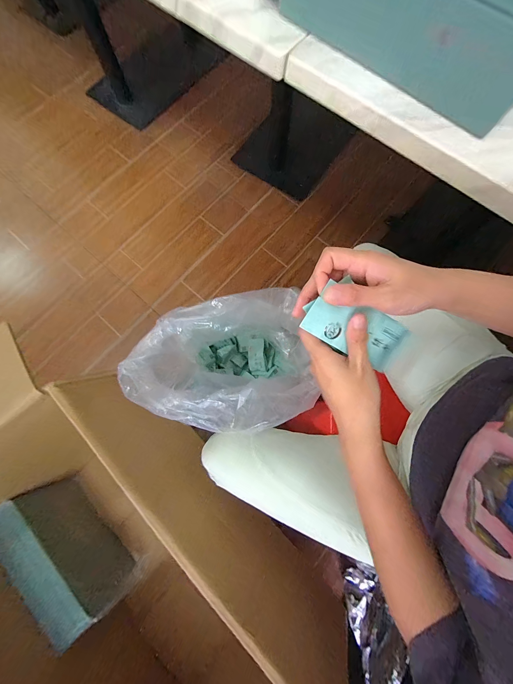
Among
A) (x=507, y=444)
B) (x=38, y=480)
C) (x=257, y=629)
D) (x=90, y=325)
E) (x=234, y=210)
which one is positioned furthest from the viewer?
(x=234, y=210)

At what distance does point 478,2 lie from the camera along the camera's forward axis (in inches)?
11.05

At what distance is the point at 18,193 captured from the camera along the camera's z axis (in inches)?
46.41

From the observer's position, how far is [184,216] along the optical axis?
1.154 metres

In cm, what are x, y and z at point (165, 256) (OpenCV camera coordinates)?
(-38.7, -36.5, 114.5)

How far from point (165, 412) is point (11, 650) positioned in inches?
18.97

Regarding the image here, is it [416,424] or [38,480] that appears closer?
[416,424]

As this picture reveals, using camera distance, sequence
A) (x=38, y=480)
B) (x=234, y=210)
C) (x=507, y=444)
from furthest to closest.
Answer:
(x=234, y=210), (x=38, y=480), (x=507, y=444)

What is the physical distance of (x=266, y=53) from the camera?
401 mm

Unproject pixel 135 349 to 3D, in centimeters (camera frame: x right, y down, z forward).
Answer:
(-24.2, 1.5, 53.9)

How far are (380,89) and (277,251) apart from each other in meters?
0.754

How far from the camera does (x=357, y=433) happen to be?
0.263m

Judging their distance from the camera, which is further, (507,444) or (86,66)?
(86,66)

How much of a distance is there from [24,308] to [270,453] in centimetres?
117.9

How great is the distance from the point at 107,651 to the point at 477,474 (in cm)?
64.6

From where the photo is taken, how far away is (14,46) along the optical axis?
1.244 m

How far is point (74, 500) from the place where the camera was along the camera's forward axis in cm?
85.7

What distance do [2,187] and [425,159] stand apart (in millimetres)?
1626

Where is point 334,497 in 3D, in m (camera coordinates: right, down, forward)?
(0.118, 0.236, 0.408)

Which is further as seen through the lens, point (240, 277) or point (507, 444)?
point (240, 277)

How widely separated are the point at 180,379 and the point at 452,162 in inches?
22.05

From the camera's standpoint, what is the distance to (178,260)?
115.2 cm

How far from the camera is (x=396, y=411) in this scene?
19.83 inches
